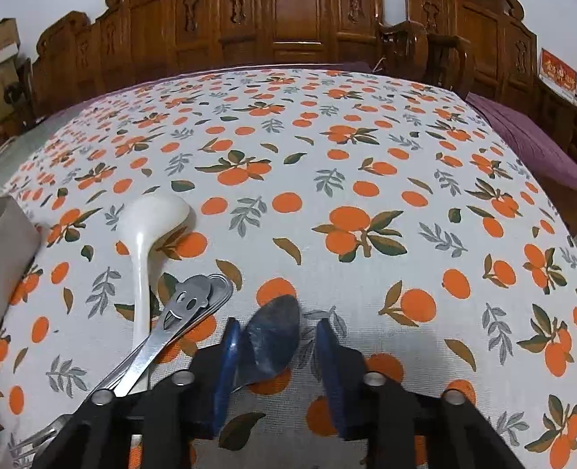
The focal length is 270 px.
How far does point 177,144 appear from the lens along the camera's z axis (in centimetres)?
26.5

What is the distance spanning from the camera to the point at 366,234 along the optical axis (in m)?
0.169

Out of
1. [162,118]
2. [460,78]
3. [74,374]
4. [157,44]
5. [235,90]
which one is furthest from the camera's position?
[157,44]

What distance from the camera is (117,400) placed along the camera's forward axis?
0.188 feet

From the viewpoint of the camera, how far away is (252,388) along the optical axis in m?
0.108

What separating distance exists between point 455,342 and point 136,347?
0.168 m

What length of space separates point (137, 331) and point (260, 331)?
72 millimetres

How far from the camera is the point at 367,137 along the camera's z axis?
10.26 inches

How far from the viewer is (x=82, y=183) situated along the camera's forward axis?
0.772ft

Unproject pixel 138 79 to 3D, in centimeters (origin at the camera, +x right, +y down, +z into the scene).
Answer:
(-72.2, -79.0, 104.2)

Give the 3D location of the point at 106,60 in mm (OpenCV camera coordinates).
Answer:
(-935, -955, 978)

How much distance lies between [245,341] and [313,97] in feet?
1.120

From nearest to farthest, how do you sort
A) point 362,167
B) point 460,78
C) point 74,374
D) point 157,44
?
point 74,374 < point 362,167 < point 460,78 < point 157,44

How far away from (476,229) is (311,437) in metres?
0.181

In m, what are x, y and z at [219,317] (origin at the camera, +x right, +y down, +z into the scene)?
(-0.036, 0.042, 0.133)

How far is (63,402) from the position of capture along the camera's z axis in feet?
0.300

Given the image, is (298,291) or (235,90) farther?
(235,90)

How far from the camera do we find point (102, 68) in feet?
3.291

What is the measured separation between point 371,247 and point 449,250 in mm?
57

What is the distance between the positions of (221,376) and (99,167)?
0.969ft

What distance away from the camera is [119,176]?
23.3 centimetres

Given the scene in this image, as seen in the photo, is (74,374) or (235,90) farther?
(235,90)

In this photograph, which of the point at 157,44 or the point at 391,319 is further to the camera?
the point at 157,44
